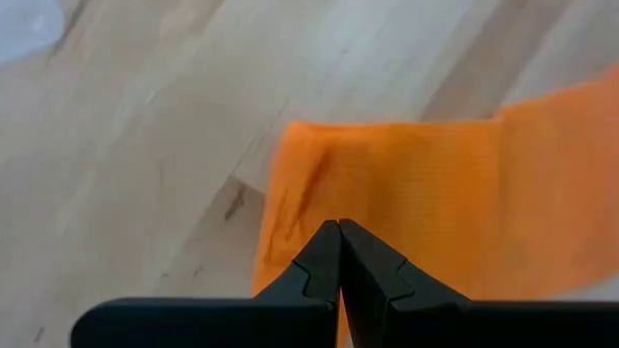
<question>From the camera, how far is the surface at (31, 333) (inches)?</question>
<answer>It's 5.6 in away.</answer>
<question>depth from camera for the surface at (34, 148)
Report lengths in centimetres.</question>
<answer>The depth is 13.8 cm.</answer>
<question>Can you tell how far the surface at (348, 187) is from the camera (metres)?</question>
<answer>About 0.147 m from the camera.</answer>
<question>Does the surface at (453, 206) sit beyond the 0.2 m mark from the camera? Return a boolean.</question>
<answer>False</answer>
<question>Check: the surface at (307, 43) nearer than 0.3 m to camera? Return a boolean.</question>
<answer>True</answer>
